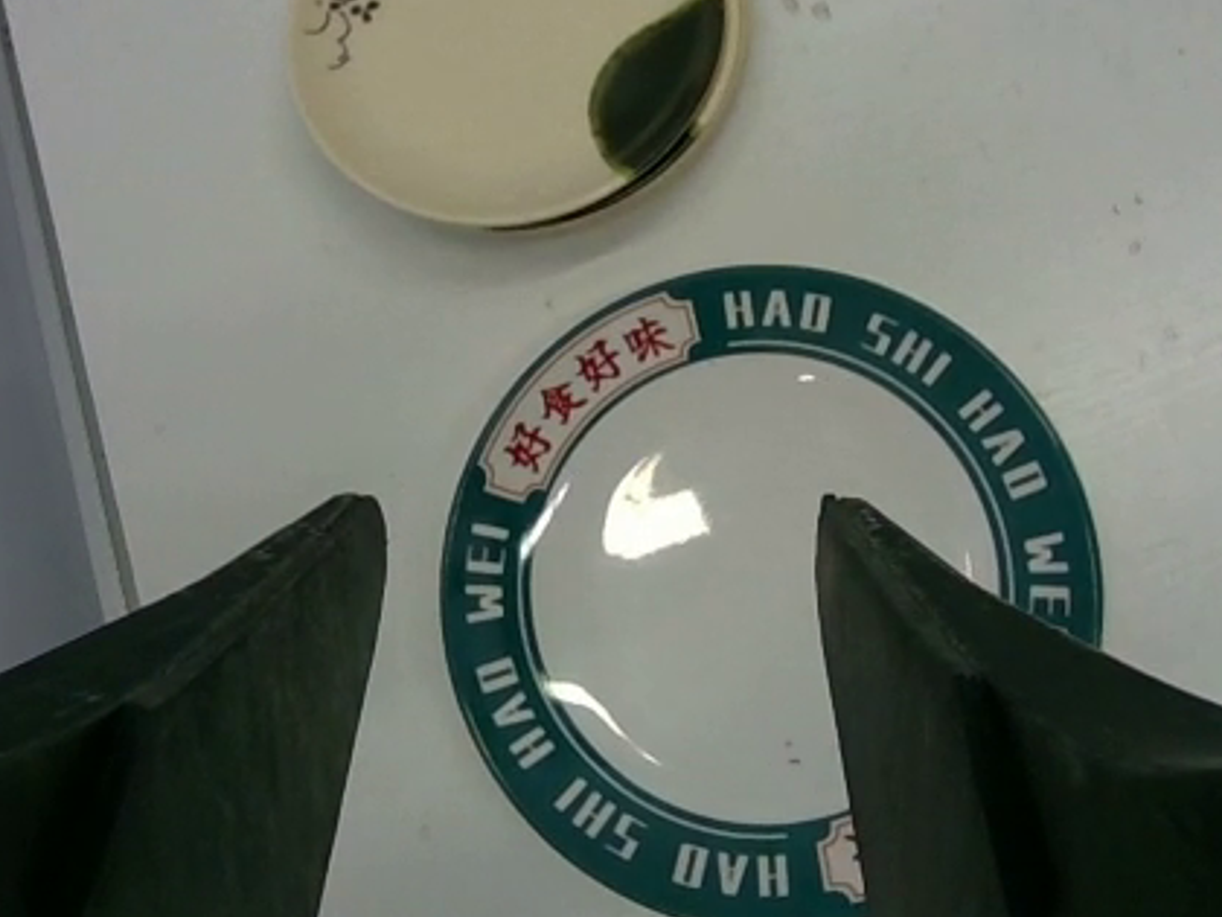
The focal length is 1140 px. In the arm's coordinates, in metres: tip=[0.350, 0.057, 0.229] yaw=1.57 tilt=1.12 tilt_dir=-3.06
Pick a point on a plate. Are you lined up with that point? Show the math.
Plate: at (519, 27)
Spot straight below the gripper: (751, 609)
Gap right in the image ≈ -0.072 m
Gap up in the image ≈ 0.201 m
Image right, in the arm's axes = (cos(yaw), sin(yaw)) = (cos(1.57), sin(1.57)) = (0.001, 1.000)
Image up, in the arm's axes = (-sin(yaw), cos(yaw)) = (-1.000, 0.001)
Move = gap right × image right + gap up × image up = -0.072 × (0.001, 1.000) + 0.201 × (-1.000, 0.001) = (-0.201, -0.072) m
Goal = tip + move = (0.350, 0.057) + (-0.201, -0.072) = (0.149, -0.015) m
Distance to move = √((-0.201)² + (-0.072)²) = 0.214 m
Lined up (within 0.02 m)? 0.214 ≥ 0.02, so no
